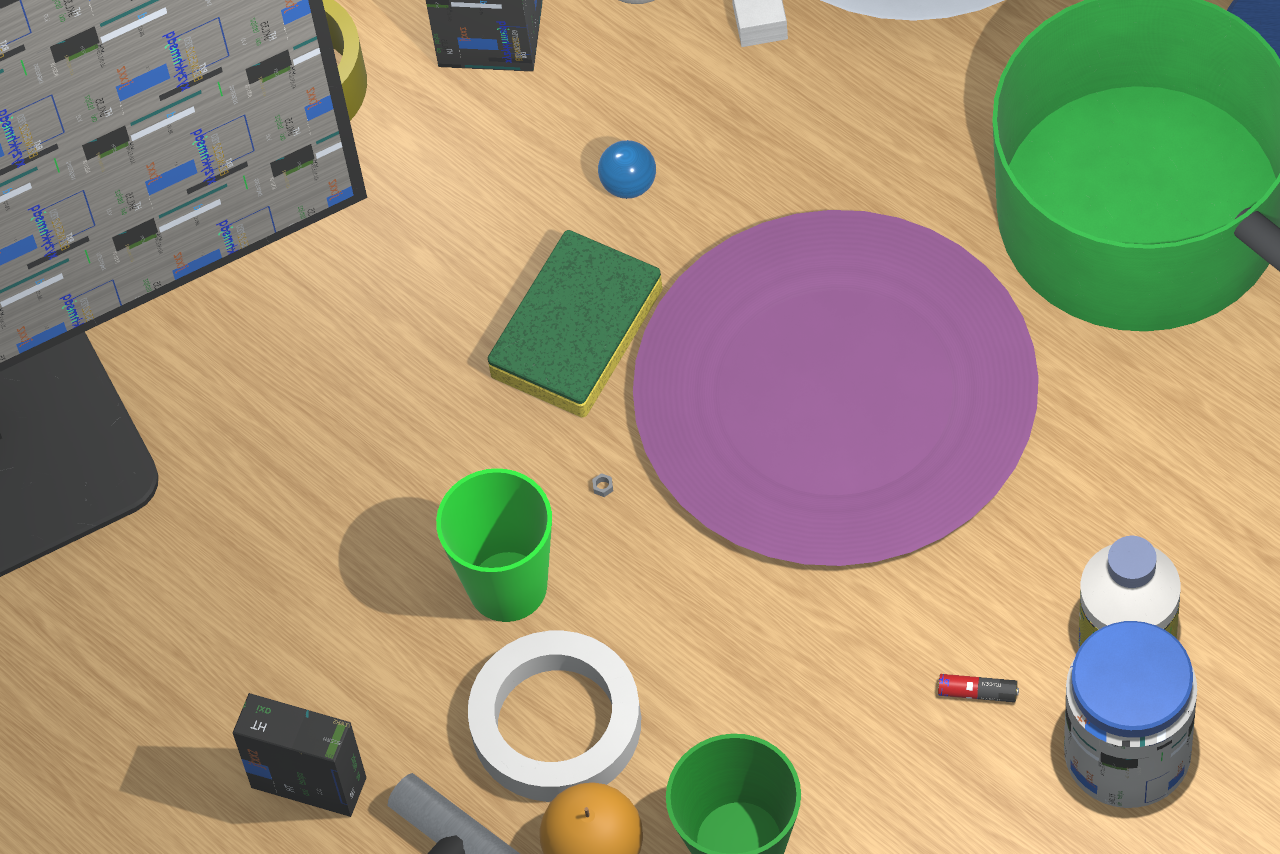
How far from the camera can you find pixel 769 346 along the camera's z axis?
3.137m

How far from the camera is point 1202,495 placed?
3.067 meters

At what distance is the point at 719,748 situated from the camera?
115.42 inches

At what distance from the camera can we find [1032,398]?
3.093 m

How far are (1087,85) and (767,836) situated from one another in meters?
0.591

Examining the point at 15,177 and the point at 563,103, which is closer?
the point at 15,177

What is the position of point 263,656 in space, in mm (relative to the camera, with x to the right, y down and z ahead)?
(-246, 150, 3057)

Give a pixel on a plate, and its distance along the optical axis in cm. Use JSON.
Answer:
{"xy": [835, 387], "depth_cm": 311.8}

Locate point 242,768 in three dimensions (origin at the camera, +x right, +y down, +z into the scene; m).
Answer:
(-0.257, 0.221, 3.020)

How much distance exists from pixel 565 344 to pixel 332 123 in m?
0.237

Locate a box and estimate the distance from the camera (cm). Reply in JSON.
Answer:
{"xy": [300, 754], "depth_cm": 293.0}

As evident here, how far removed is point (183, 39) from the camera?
2.847 meters

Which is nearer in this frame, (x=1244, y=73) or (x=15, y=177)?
(x=15, y=177)

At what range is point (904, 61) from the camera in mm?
3241

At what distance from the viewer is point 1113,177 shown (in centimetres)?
318.1

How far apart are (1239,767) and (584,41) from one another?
2.314ft

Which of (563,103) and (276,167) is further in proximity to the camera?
(563,103)

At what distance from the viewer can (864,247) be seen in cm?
315.9

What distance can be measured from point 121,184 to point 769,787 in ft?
1.830
